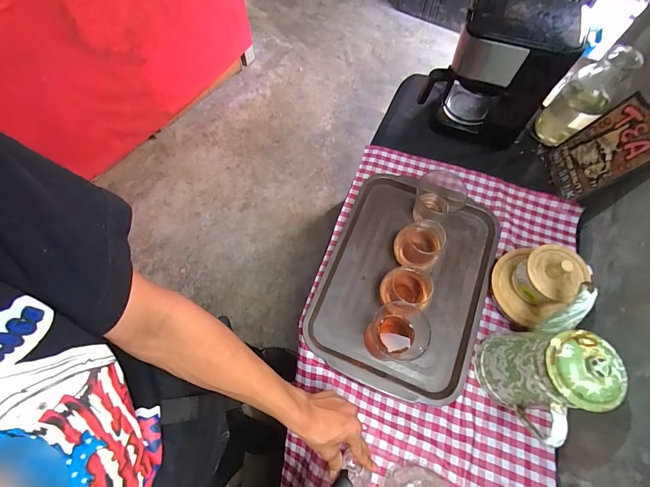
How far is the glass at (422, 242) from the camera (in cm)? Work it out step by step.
Edges: (393, 244), (445, 244)
Actual span ≈ 10.1 cm
Span in the image = 445 − 393 = 52 px
Focal length ≈ 320 px
Distance = focal length × actual span / span in the image = 320 × 10.1 / 52 = 62.2 cm
